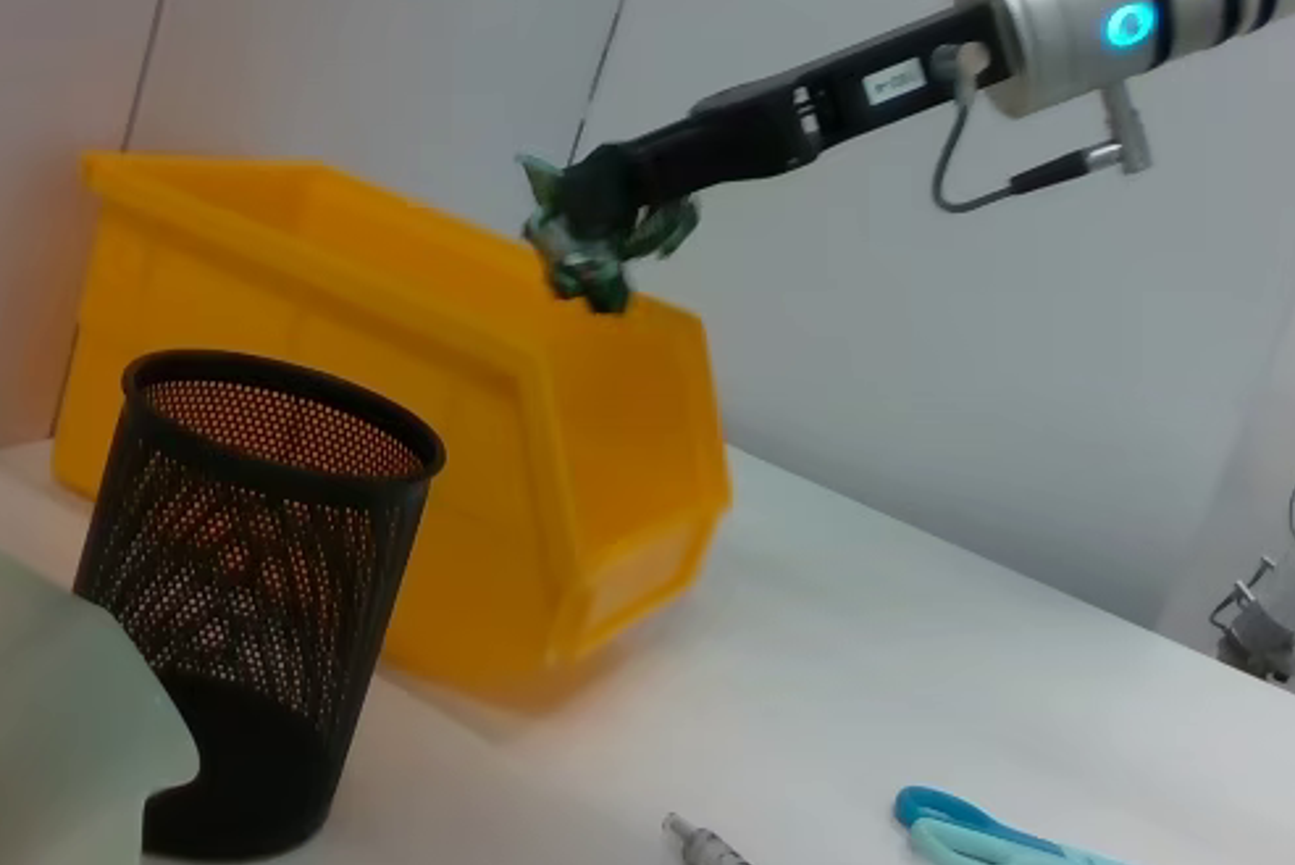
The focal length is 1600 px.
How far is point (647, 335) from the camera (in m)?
0.593
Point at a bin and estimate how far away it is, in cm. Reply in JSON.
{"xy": [524, 492], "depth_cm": 47.7}
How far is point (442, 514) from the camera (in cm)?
49.5
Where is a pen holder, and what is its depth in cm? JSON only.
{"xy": [256, 595], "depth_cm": 37.8}
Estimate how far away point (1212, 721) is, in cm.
71.2
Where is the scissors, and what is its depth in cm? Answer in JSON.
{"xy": [1065, 863], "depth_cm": 51.6}
